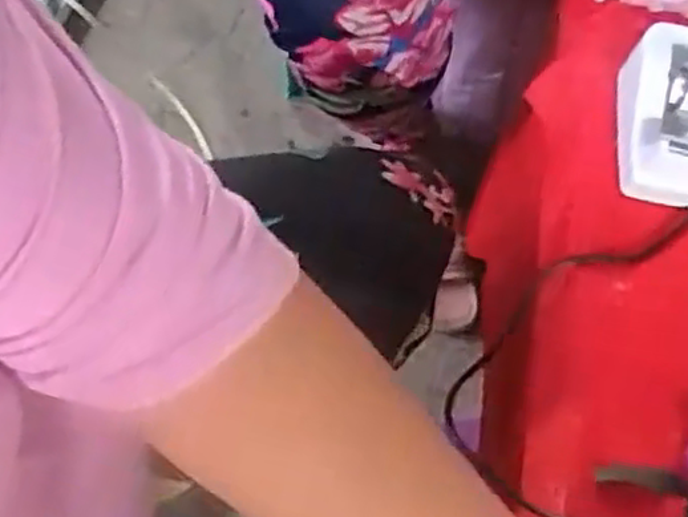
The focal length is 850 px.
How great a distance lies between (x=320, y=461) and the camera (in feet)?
0.989

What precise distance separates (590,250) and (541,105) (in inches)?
5.45

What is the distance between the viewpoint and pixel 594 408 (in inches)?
17.72

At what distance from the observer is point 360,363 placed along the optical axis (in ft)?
0.974

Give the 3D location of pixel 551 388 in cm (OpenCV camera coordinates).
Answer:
(10.7, 6.4, 45.5)

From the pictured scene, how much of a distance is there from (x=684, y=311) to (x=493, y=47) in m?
0.495

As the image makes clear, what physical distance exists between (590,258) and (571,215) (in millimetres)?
38

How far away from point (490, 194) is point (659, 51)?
0.729 feet

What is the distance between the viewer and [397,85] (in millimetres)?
659

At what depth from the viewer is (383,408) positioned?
11.75 inches

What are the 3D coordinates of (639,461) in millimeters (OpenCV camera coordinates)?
(146, 97, 440)

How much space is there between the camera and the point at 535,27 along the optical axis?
2.798 feet

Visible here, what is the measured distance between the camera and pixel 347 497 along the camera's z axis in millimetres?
303

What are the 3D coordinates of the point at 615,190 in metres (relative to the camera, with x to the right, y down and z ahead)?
(0.160, -0.042, 0.501)

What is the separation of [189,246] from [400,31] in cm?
39.5

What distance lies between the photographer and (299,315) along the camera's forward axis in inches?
11.45

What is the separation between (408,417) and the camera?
29.9 cm
